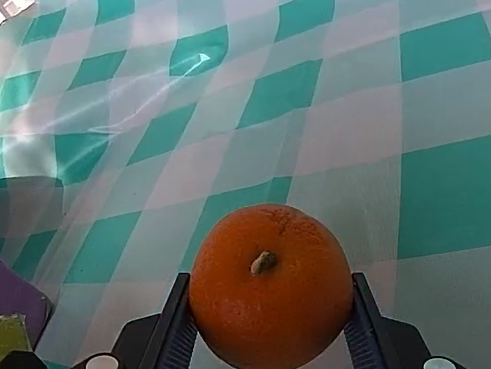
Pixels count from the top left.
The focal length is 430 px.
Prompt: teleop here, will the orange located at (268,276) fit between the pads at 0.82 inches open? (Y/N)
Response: N

